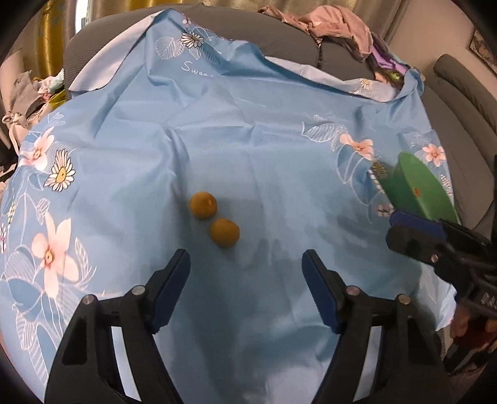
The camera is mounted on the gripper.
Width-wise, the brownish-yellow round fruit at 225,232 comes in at 1.1 inches.
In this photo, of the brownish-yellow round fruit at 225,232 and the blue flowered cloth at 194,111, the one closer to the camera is the brownish-yellow round fruit.
